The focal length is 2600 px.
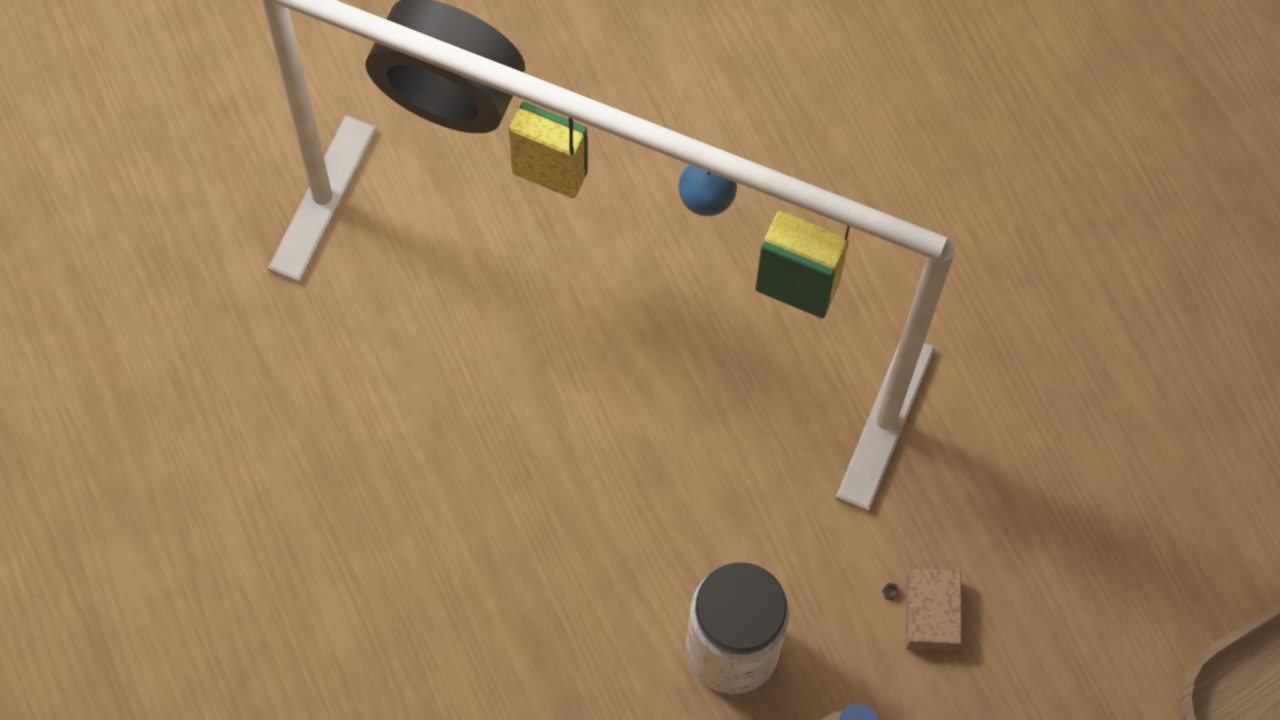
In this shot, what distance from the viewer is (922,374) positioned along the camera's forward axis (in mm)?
2235

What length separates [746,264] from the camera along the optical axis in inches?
89.74

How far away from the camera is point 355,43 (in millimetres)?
2347

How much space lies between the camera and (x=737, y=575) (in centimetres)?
203.4

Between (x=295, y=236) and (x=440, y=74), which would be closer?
(x=440, y=74)

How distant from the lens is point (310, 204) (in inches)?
89.73

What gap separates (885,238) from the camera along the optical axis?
6.106ft

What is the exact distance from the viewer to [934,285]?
74.87 inches

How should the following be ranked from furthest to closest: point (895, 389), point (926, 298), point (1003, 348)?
point (1003, 348) > point (895, 389) > point (926, 298)

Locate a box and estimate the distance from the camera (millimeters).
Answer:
[933,610], 2147 millimeters

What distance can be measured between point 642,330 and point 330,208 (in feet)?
0.97

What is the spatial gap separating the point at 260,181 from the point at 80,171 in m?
0.16

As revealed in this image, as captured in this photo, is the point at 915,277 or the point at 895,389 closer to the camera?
the point at 895,389

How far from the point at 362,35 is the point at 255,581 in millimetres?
513

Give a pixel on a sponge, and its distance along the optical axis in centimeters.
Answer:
(548,150), 198.3 centimeters

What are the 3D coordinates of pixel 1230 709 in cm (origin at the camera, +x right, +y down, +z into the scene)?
(48.8, 28.9, 214.7)

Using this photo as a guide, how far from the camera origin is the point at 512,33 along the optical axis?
235.3 centimetres

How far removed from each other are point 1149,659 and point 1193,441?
198 millimetres

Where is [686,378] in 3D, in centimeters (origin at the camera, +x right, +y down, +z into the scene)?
(4.0, 1.6, 224.2)
